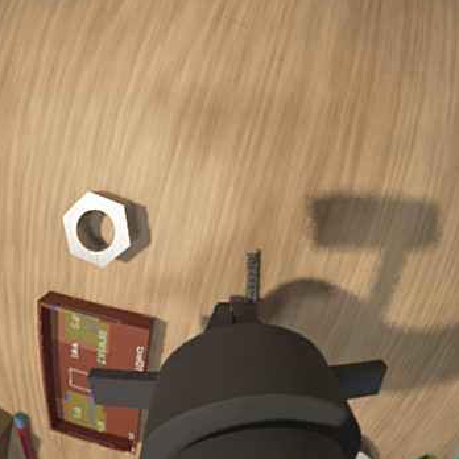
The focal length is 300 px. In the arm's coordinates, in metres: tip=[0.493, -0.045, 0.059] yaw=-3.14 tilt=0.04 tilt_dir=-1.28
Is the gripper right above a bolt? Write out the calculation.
Bolt: pixel (251, 280)
Where the gripper would land: (229, 296)
Offset right in the image ≈ 0.010 m
Offset up in the image ≈ 0.012 m
Image right, in the arm's axes = (cos(yaw), sin(yaw)) = (cos(-3.14), sin(-3.14)) = (-1.000, -0.002)
Image up, in the arm's axes = (-sin(yaw), cos(yaw)) = (0.002, -1.000)
Move = offset right * image right + offset up * image up = 0.010 * (-1.000, -0.002) + 0.012 * (0.002, -1.000) = (-0.010, -0.012) m
Goal = tip + move = (0.493, -0.045) + (-0.010, -0.012) = (0.483, -0.057) m
Distance to move = sqrt((-0.010)^2 + (-0.012)^2) = 0.016 m
Lined up (within 0.02 m)? 0.016 < 0.02, so yes
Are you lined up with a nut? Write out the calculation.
Nut: pixel (83, 234)
Where the gripper would land: (229, 296)
Offset right in the image ≈ -0.075 m
Offset up in the image ≈ 0.037 m
Image right, in the arm's axes = (cos(yaw), sin(yaw)) = (cos(-3.14), sin(-3.14)) = (-1.000, -0.002)
Image up, in the arm's axes = (-sin(yaw), cos(yaw)) = (0.002, -1.000)
Move = offset right * image right + offset up * image up = -0.075 * (-1.000, -0.002) + 0.037 * (0.002, -1.000) = (0.075, -0.037) m
Goal = tip + move = (0.493, -0.045) + (0.075, -0.037) = (0.568, -0.082) m
Distance to move = sqrt(0.075^2 + (-0.037)^2) = 0.084 m
Lined up (within 0.02 m)? 0.084 >= 0.02, so no
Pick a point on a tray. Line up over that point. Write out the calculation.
Tray: pixel (82, 352)
Where the gripper would land: (229, 296)
Offset right in the image ≈ -0.091 m
Offset up in the image ≈ -0.039 m
Image right, in the arm's axes = (cos(yaw), sin(yaw)) = (cos(-3.14), sin(-3.14)) = (-1.000, -0.002)
Image up, in the arm's axes = (-sin(yaw), cos(yaw)) = (0.002, -1.000)
Move = offset right * image right + offset up * image up = -0.091 * (-1.000, -0.002) + (-0.039) * (0.002, -1.000) = (0.091, 0.039) m
Goal = tip + move = (0.493, -0.045) + (0.091, 0.039) = (0.584, -0.006) m
Distance to move = sqrt(0.091^2 + 0.039^2) = 0.099 m
Lined up before moving (within 0.02 m)? 0.099 >= 0.02, so no
